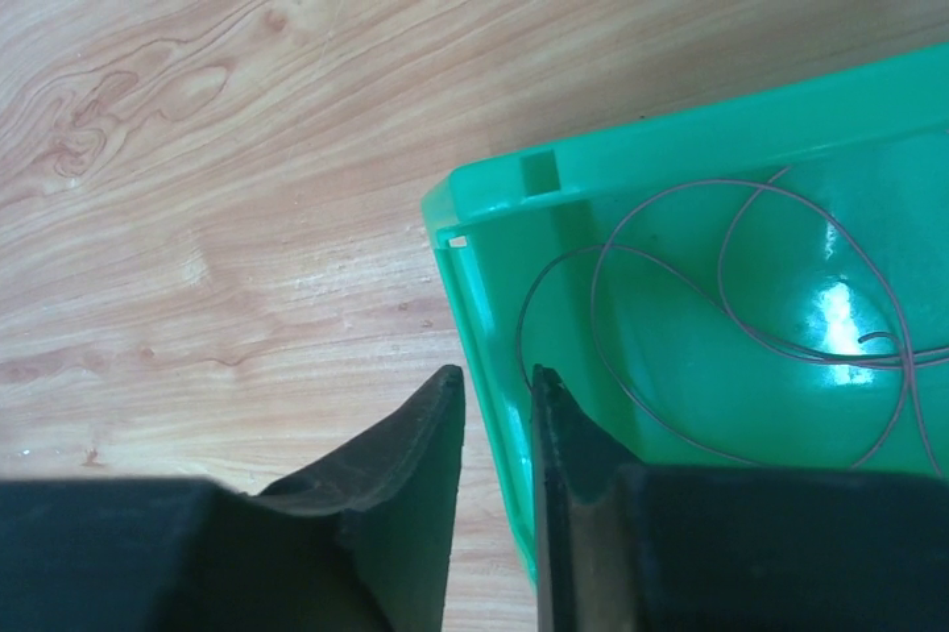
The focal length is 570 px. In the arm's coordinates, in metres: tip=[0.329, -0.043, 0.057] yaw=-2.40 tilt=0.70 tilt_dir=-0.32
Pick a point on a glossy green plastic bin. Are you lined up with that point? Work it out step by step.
Glossy green plastic bin: at (932, 200)
Going straight down, the gripper lands at: (496, 376)
Error right in the image ~ 0.101 m
Error up in the image ~ 0.046 m
Image right, in the arm's axes = (cos(yaw), sin(yaw)) = (cos(-2.40), sin(-2.40)) = (-0.737, -0.675)
Image up, in the arm's axes = (-sin(yaw), cos(yaw)) = (0.675, -0.737)
Move = error right * image right + error up * image up = 0.101 * (-0.737, -0.675) + 0.046 * (0.675, -0.737) = (-0.043, -0.102) m
New position = tip + move = (0.329, -0.043) + (-0.043, -0.102) = (0.286, -0.145) m
Distance to move = sqrt((-0.043)**2 + (-0.102)**2) = 0.111 m
Lined up (within 0.02 m)? 0.111 >= 0.02, so no
